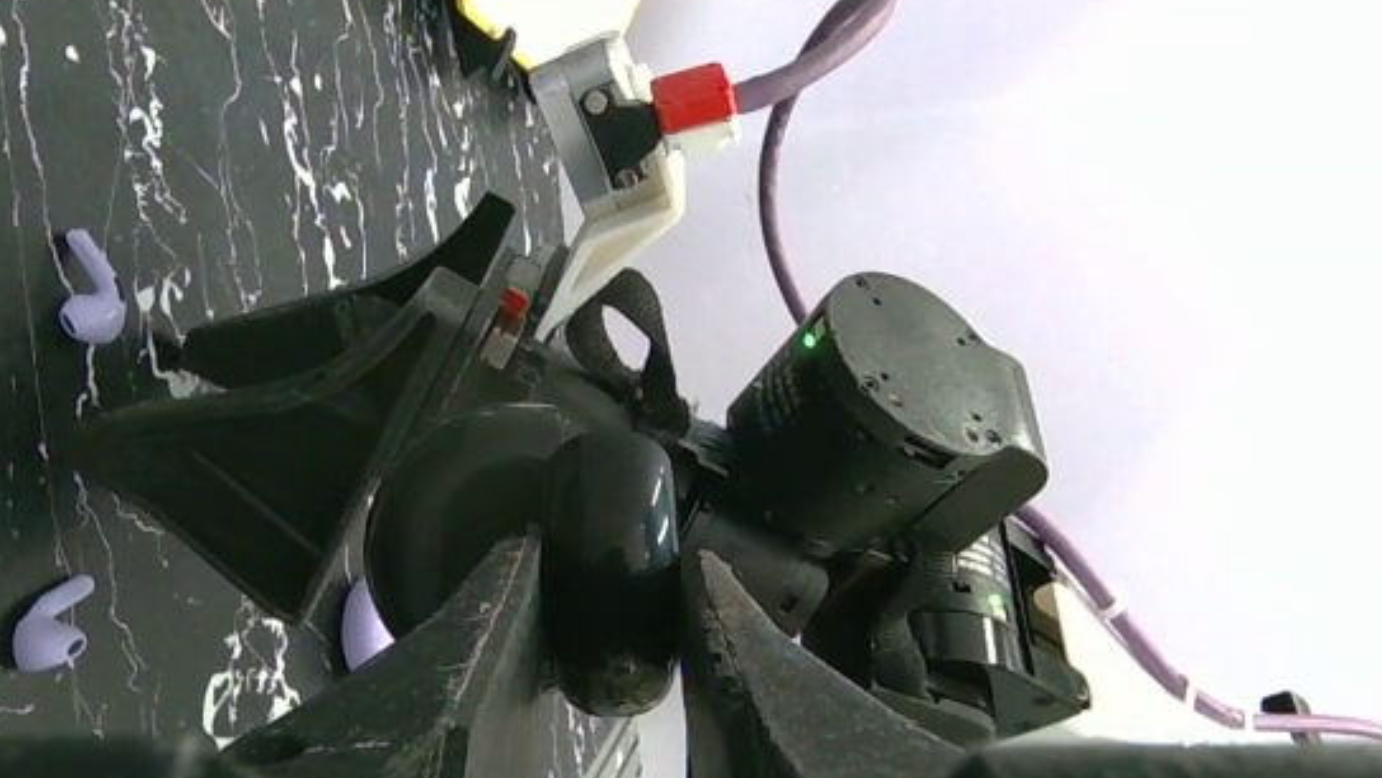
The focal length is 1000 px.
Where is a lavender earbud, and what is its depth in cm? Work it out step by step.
Position in the image: (49, 644)
Edge pixels: (45, 670), (57, 584)
Span in pixels = √((57 - 45)² + (670 - 584)²) = 87 px
True span ≈ 2.3 cm
Depth = focal length · true span / span in pixels = 1000 · 2.3 / 87 = 26.4 cm
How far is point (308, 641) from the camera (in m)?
0.393
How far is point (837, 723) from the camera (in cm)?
8.1
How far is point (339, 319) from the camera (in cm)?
31.5
